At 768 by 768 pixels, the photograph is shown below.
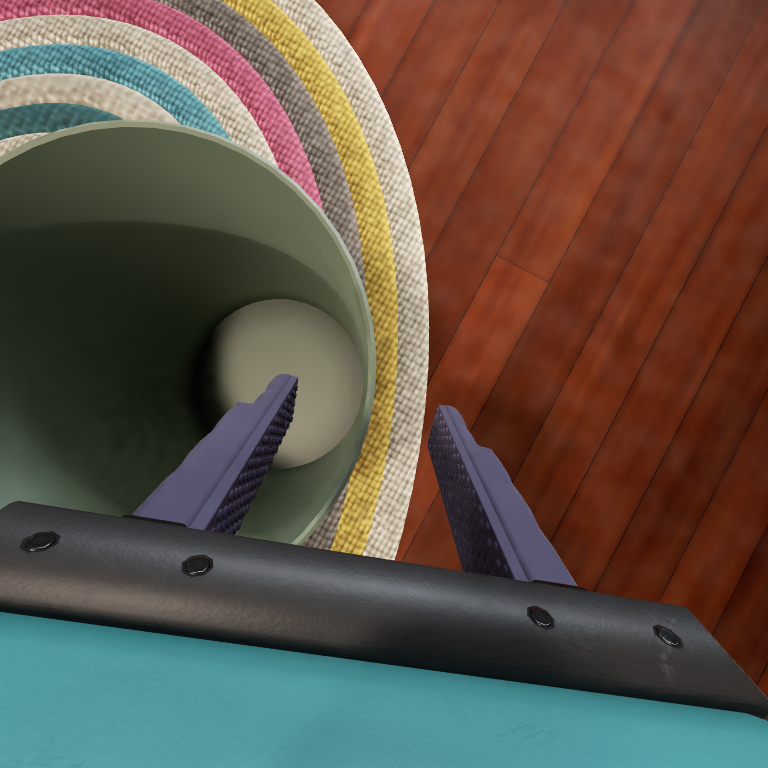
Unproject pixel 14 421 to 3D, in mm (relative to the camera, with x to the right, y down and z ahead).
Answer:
(-250, 25, 275)

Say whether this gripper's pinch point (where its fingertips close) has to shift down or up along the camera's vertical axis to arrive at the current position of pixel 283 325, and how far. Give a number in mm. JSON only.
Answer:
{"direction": "up", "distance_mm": 88}

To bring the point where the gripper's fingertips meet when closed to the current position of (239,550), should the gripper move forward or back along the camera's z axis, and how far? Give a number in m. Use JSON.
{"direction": "back", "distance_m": 0.137}

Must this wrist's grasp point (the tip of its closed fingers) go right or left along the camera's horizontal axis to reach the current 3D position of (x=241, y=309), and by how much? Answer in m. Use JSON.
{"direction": "left", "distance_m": 0.169}

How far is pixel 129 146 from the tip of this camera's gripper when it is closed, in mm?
201

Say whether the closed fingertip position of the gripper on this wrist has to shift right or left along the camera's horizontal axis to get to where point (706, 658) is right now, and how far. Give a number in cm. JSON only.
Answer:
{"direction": "right", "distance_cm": 6.5}

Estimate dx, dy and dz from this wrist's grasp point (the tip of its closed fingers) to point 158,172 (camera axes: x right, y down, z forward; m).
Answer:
(-0.131, -0.146, 0.045)

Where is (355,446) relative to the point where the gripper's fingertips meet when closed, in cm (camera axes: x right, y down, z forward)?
(-0.5, 1.8, 0.0)

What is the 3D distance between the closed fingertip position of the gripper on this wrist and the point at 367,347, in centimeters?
3.4

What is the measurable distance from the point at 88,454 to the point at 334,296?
23.7cm

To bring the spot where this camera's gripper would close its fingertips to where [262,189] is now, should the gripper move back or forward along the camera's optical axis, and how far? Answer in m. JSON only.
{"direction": "forward", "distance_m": 0.036}

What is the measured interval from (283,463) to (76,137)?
370 millimetres

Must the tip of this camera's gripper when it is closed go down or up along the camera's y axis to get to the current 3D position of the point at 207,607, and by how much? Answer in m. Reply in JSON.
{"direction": "down", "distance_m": 0.018}

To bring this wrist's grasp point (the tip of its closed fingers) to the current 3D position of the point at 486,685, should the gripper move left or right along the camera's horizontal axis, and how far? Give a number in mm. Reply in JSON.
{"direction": "right", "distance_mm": 24}

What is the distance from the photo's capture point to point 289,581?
6.6 cm

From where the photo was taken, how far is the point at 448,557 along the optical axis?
0.507 metres

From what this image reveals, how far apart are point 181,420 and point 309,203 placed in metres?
0.346

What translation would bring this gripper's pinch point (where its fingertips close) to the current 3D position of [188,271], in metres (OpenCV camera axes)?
(-0.175, -0.121, 0.176)

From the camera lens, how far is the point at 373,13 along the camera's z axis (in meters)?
0.529

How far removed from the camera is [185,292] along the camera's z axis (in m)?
0.411
